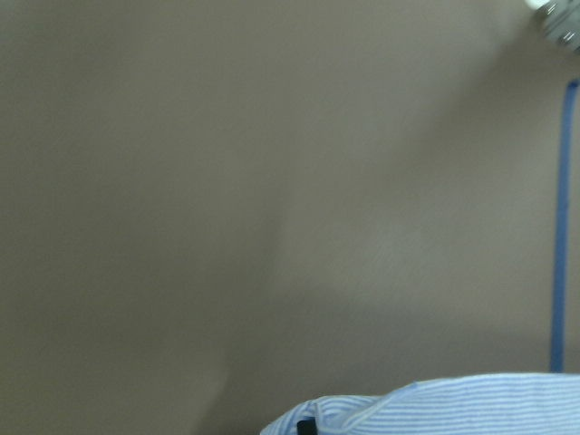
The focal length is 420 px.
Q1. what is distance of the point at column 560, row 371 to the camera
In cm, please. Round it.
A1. 24 centimeters

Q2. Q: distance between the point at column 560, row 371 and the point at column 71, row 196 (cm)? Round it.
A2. 28 centimeters

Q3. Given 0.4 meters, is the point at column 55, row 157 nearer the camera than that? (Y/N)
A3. Y

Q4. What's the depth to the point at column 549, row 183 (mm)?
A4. 287 millimeters

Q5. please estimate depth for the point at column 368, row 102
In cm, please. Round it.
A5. 26 centimeters

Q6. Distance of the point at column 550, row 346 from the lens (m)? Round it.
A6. 0.25 meters

